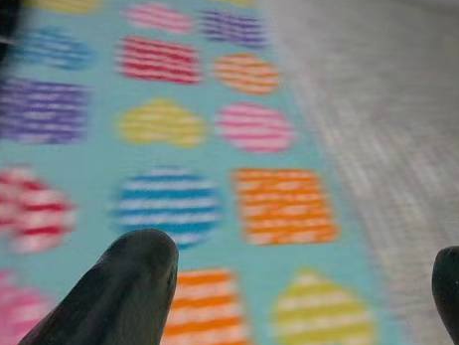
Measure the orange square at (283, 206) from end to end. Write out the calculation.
True span: about 14.1 cm
Endpoints: (239, 206), (330, 206)
Apparent span = 330 - 239 = 91 px
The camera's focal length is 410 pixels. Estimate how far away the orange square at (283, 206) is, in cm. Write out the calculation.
Distance from the camera = focal length * true span / apparent span = 410 * 14.1 / 91 = 63.5 cm
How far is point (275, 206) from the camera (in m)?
0.591
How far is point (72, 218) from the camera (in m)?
0.486
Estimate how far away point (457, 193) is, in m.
0.744
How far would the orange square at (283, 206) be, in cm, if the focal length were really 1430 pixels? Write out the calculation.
Distance from the camera = focal length * true span / apparent span = 1430 * 14.1 / 91 = 221.6 cm
